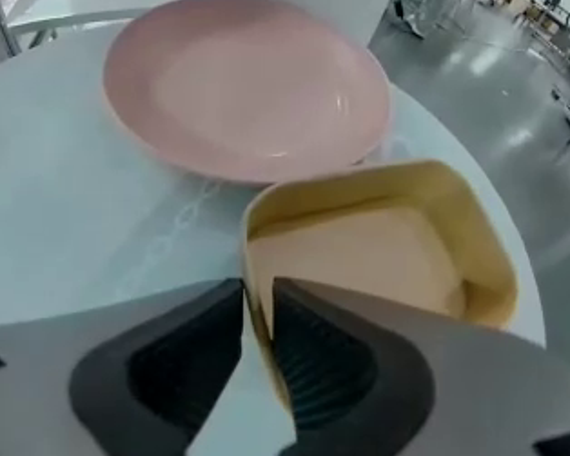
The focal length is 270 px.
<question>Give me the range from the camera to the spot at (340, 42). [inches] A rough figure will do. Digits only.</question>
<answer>10</answer>
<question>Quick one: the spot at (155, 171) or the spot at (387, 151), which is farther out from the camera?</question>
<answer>spot at (387, 151)</answer>
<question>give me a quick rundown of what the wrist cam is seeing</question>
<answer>A gripper with dark ridged fingers is at the near edge of a pale, rounded table, with the wall of a yellowish rectangular tray between its fingers. A pink oval dish sits behind the tray. Past the table there's a shiny grey floor with some blurry equipment in the background.</answer>
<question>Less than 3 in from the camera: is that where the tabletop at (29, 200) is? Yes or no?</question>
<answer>No.</answer>
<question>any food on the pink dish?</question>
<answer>No, there's no food on the pink dish.</answer>
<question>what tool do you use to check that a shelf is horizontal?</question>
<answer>a spirit level</answer>
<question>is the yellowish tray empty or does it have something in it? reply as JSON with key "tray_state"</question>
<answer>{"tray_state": "empty"}</answer>
